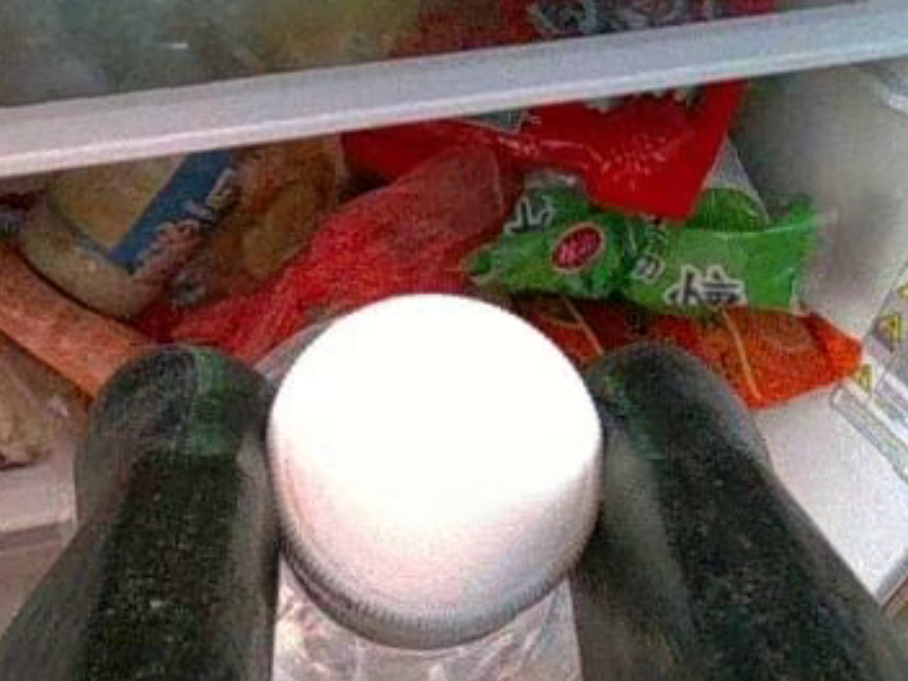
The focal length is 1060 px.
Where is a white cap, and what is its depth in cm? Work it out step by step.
Pixel: (434, 432)
Edge pixels: (397, 300), (480, 633)
Apparent size = sqrt((480 - 397)^2 + (633 - 300)^2) = 343 px
Real size: about 2.8 cm
Depth = focal length * real size / apparent size = 1060 * 2.8 / 343 = 8.7 cm
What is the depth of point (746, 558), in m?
0.068
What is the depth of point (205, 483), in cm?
7.8
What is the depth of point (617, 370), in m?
0.097
